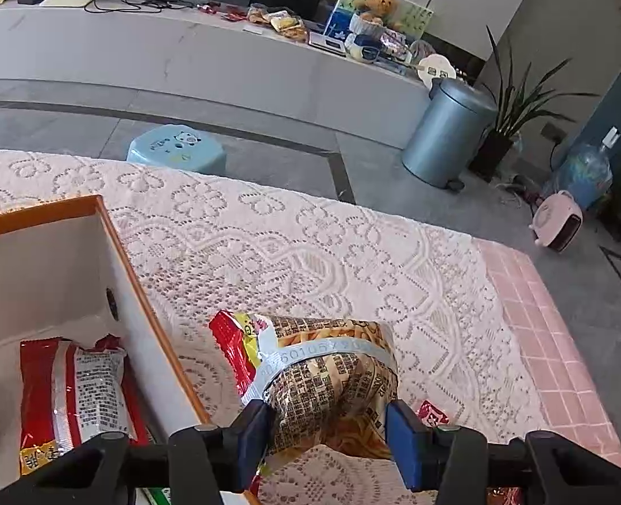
> the surface at 80,397 further from lens than the surface at 529,72
(Y/N)
N
> From the camera's point of view, is the surface at 27,286 more than 10 cm away? (Y/N)
Y
> How far is it from the surface at 319,490 over to the surface at 80,397, in cm? Answer in a sentence.
As the crow flies, the surface at 319,490 to the surface at 80,397 is 17 cm.
> So how far away from us is the surface at 612,118 in this picture, in cm? Answer in a sentence.
From the look of it, the surface at 612,118 is 195 cm from the camera.
